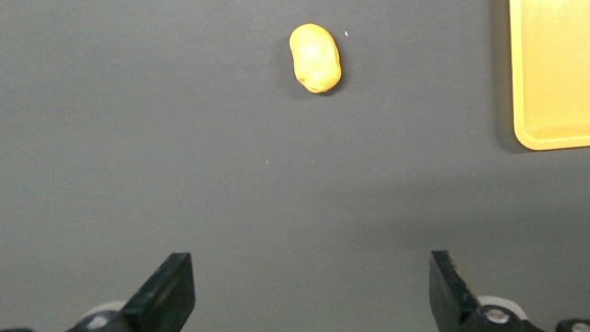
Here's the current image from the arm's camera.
Operator: How far is the potato at pixel column 312, row 46 from the fingertips, broken down into sideways, up-down and forward-back? Roughly is fine.
Robot: Move the gripper 2 cm to the left, 13 cm up and 39 cm forward.
